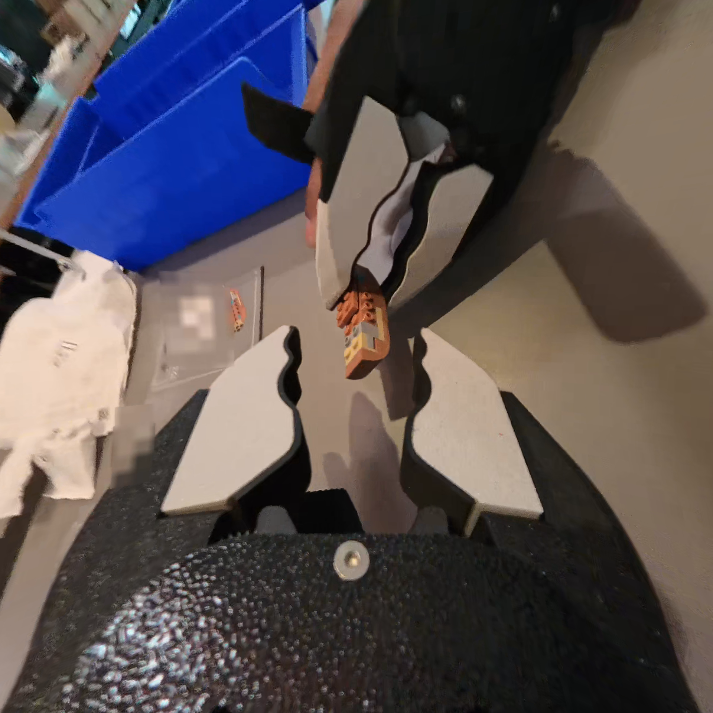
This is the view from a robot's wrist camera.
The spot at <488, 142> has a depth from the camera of 13.2 centimeters.
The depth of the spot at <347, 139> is 11.9 centimeters.
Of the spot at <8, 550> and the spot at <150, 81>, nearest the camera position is the spot at <8, 550>.
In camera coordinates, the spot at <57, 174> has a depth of 32.3 centimeters.
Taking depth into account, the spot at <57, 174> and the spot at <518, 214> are 45.8 centimeters apart.
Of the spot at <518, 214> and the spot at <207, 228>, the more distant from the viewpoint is the spot at <207, 228>.
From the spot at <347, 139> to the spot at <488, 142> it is 6.4 centimeters.
